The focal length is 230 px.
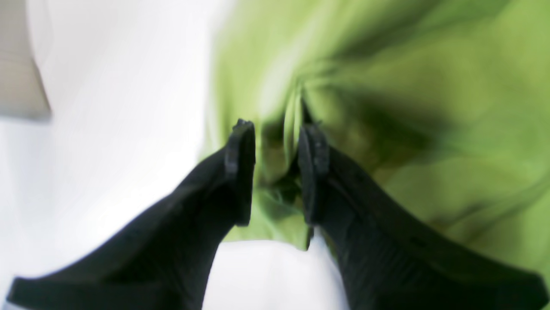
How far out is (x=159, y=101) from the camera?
0.243 meters

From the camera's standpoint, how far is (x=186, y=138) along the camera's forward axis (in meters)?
0.231

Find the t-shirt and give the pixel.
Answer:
[429,86]

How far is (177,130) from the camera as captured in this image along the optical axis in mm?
235

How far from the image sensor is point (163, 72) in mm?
240

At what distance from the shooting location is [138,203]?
0.258 m

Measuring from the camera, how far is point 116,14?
26.6 cm
